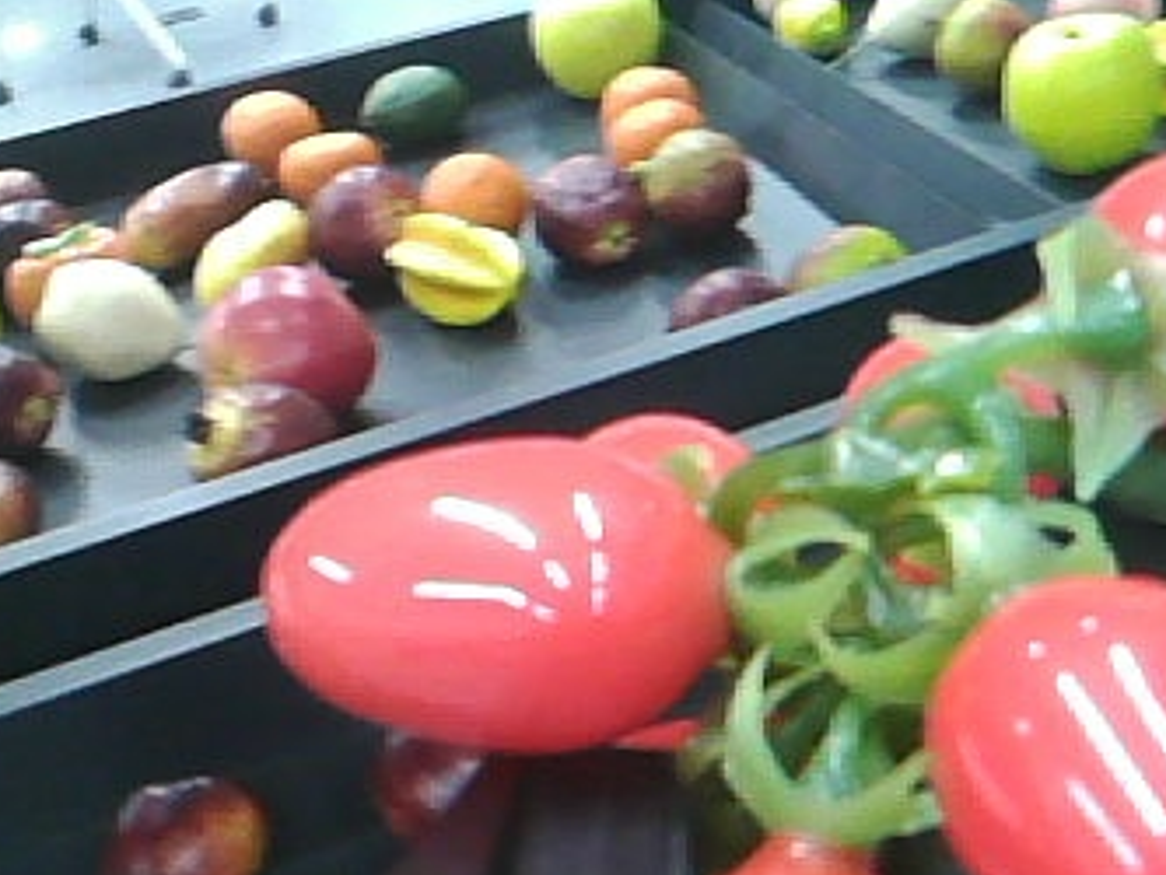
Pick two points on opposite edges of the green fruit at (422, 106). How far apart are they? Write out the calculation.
True size ≈ 8.3 cm
Opposite edges: (362, 106), (463, 106)
Apparent size = 463 - 362 = 101 px
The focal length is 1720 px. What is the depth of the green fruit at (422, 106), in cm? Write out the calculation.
Distance = focal length * true size / apparent size = 1720 * 8.3 / 101 = 141.3 cm
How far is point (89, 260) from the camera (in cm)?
116.1
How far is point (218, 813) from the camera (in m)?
0.681
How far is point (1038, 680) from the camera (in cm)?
10.2
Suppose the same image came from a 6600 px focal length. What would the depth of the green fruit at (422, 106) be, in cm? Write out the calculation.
Distance = focal length * true size / apparent size = 6600 * 8.3 / 101 = 542.4 cm
